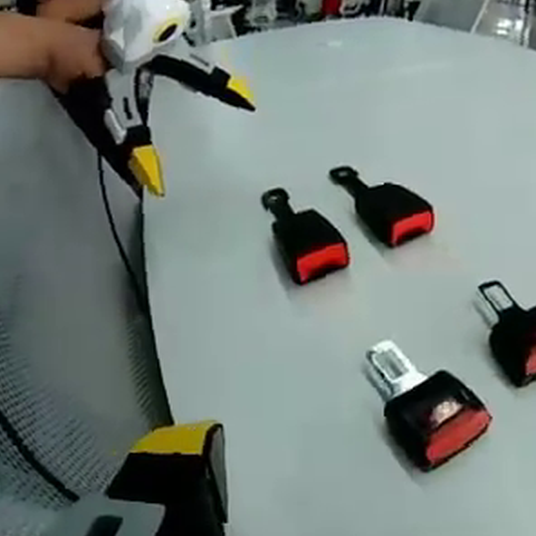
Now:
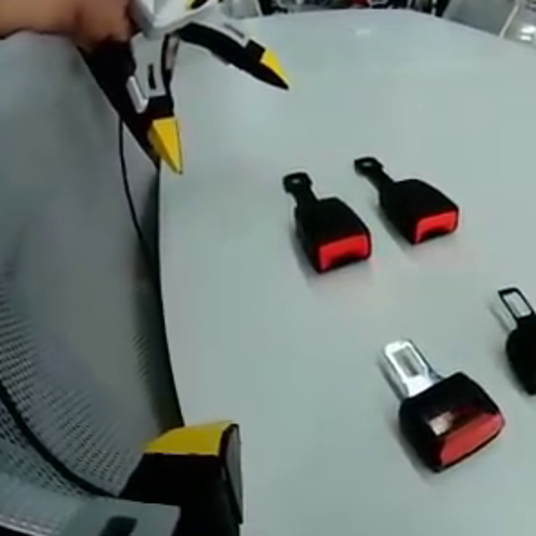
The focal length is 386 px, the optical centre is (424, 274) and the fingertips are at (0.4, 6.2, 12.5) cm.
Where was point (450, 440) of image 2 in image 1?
[436, 438]
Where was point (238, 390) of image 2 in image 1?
[228, 402]
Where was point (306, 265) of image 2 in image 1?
[287, 278]
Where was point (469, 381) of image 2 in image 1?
[452, 378]
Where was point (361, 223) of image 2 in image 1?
[337, 232]
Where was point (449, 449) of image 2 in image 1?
[437, 448]
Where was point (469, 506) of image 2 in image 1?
[461, 502]
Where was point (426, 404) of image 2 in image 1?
[410, 404]
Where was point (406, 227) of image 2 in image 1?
[383, 231]
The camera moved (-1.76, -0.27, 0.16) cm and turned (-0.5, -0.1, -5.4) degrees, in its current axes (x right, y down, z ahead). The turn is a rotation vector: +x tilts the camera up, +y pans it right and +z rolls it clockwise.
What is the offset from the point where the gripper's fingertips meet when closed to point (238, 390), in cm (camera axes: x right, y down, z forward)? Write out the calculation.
Match in image 1: (228, 402)
Lens distortion: too large to triangulate
Depth by eye: about 23.1 cm
Right of the camera: about -12.6 cm
Down from the camera: about 7.9 cm
From the fingertips = (right, down, depth) - fingertips = (-12.6, 7.9, 23.1) - (0.4, 6.2, 12.5) = (-13.0, 1.7, 10.6) cm
Would closing now pinch that exact spot? no
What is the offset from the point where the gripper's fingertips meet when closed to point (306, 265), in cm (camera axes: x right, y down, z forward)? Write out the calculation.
Match in image 1: (287, 278)
Lens distortion: too large to triangulate
Depth by eye: about 32.7 cm
Right of the camera: about -10.3 cm
Down from the camera: about -0.8 cm
From the fingertips = (right, down, depth) - fingertips = (-10.3, -0.8, 32.7) - (0.4, 6.2, 12.5) = (-10.7, -7.0, 20.2) cm
Would closing now pinch that exact spot? no
